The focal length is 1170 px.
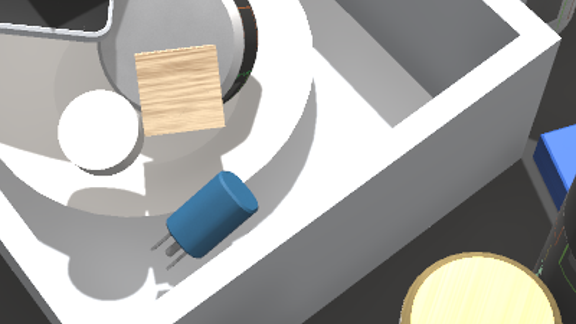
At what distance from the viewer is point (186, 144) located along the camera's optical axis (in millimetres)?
657

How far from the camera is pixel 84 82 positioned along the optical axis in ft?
2.222

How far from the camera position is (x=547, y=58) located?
561 millimetres

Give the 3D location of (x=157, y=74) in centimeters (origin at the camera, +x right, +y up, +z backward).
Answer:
(-6.5, 4.4, -57.9)

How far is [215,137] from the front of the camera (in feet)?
2.159

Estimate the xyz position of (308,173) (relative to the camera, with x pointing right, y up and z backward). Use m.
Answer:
(0.011, -0.006, -0.655)

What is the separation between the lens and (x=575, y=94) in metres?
0.677

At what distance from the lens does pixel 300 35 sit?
66.5cm

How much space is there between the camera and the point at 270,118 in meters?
0.649

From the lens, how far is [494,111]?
0.568 m

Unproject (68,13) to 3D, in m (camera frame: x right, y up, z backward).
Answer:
(-0.115, 0.078, -0.611)

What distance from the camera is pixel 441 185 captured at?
1.964ft
